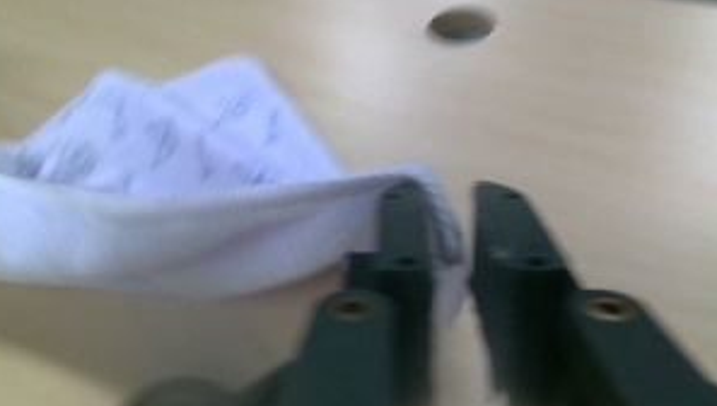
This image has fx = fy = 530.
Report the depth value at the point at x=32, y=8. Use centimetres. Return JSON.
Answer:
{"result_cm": 52.6}
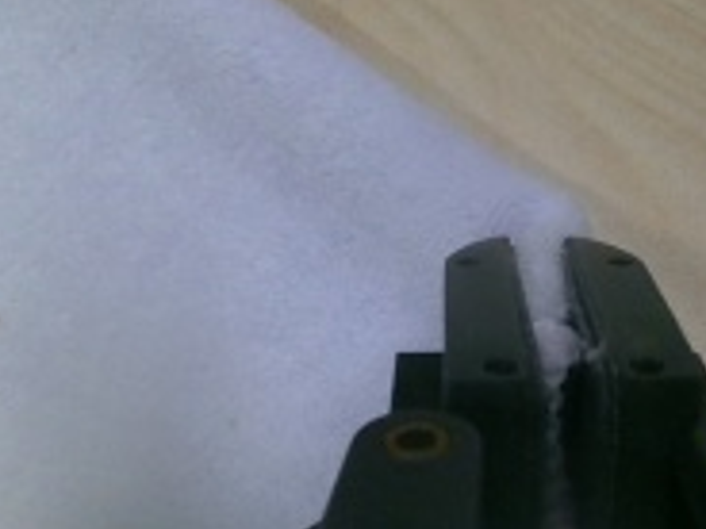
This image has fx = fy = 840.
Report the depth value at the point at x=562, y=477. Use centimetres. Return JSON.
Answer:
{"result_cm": 8.4}
